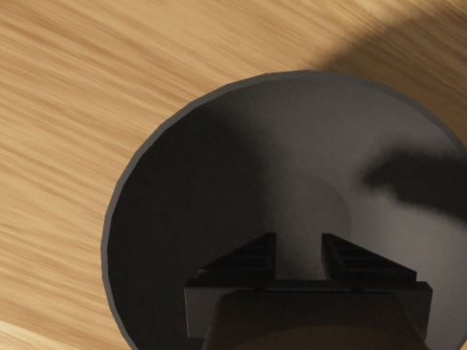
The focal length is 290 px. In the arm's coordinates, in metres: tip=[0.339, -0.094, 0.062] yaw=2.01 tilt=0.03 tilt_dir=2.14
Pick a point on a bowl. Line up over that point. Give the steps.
Bowl: at (297, 190)
Going straight down, the gripper lands at: (293, 217)
Offset right in the picture ≈ 0.002 m
Offset up in the picture ≈ 0.019 m
Picture right, in the arm's axes = (cos(yaw), sin(yaw)) = (cos(2.01), sin(2.01)) = (-0.425, 0.905)
Picture up, in the arm's axes = (-sin(yaw), cos(yaw)) = (-0.905, -0.425)
Move = offset right · picture right + offset up · picture up = 0.002 · (-0.425, 0.905) + 0.019 · (-0.905, -0.425) = (-0.018, -0.006) m
Goal = tip + move = (0.339, -0.094) + (-0.018, -0.006) = (0.321, -0.100) m
Length of the move = √((-0.018)² + (-0.006)²) = 0.019 m
Lined up already (within 0.02 m)? 0.019 < 0.02, so yes
